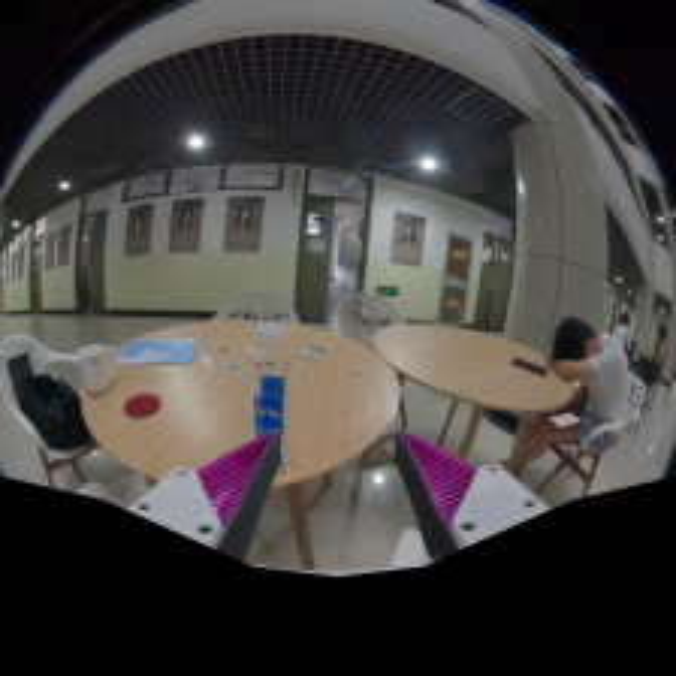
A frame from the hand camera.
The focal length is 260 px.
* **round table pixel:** x=227, y=387
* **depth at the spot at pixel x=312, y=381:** 2.1 feet
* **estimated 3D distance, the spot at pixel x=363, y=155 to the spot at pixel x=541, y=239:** 8.7 feet
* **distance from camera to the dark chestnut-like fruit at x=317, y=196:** Not in frame
